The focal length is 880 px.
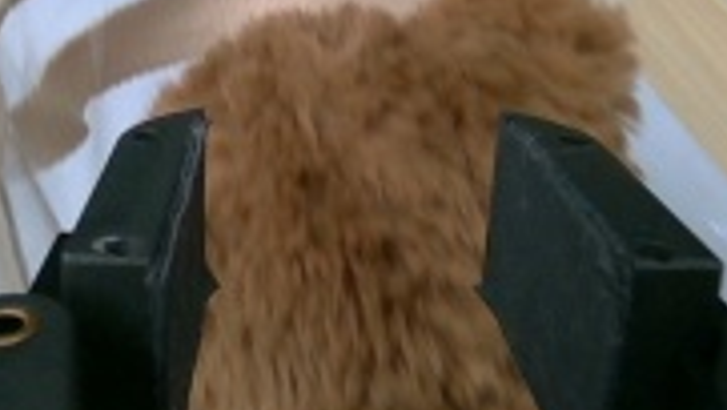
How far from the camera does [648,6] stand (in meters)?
0.42

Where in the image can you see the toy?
(375, 299)

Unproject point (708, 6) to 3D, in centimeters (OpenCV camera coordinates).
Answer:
(16.2, -9.5, 42.6)

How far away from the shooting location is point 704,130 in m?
0.39

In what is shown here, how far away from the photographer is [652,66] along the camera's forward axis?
0.41 meters

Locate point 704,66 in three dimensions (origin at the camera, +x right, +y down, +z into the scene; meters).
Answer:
(0.152, -0.063, 0.406)

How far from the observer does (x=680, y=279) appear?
0.07 m

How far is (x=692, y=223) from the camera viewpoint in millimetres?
369

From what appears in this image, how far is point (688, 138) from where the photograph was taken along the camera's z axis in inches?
15.26

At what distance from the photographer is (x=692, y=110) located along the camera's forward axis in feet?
1.29

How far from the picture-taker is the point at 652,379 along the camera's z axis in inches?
3.09
